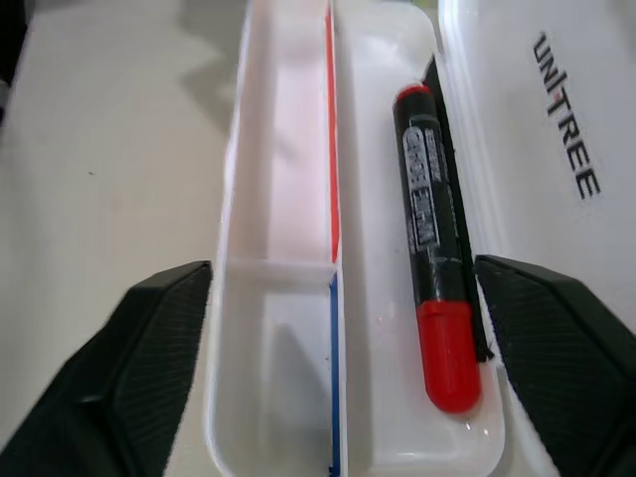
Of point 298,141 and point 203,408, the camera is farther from point 298,141.
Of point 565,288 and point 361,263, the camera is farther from point 361,263.
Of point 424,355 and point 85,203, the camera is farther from point 85,203.
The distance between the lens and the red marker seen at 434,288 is 129 mm.
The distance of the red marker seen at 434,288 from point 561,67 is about 75 mm.
